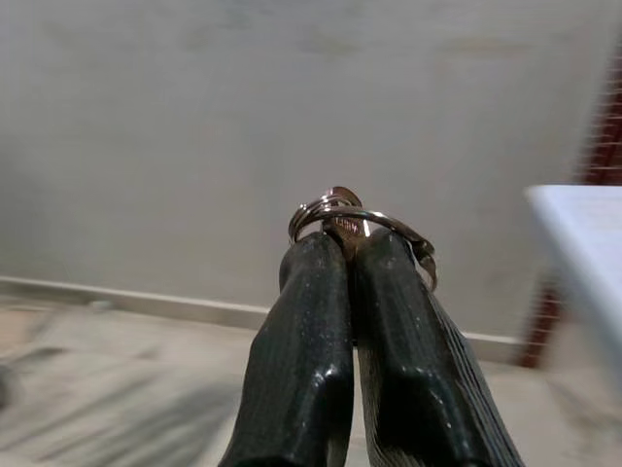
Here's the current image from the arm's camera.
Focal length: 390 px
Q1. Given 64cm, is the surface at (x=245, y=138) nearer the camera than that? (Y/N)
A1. N

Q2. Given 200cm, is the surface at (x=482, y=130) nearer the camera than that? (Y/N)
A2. Y

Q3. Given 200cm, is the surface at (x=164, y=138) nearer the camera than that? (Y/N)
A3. Y

